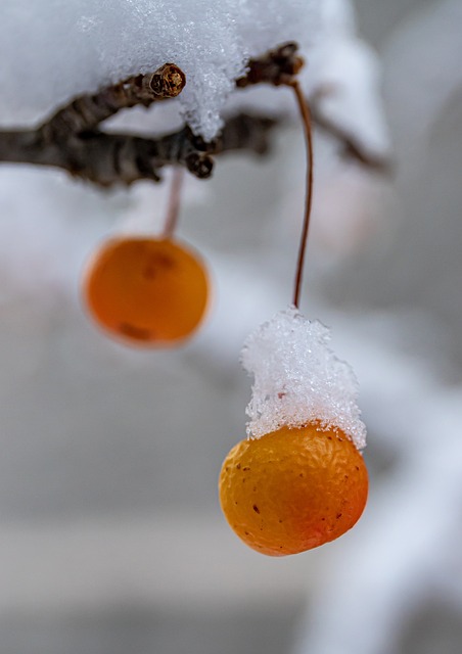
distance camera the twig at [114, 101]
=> 3.5 inches
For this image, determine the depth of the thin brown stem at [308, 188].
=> 3.9 inches
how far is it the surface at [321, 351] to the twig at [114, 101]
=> 1.0 inches
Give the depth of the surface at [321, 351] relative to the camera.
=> 3.6 inches
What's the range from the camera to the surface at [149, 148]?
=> 3.8 inches
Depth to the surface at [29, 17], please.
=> 4.0 inches
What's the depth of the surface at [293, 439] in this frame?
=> 3.4 inches
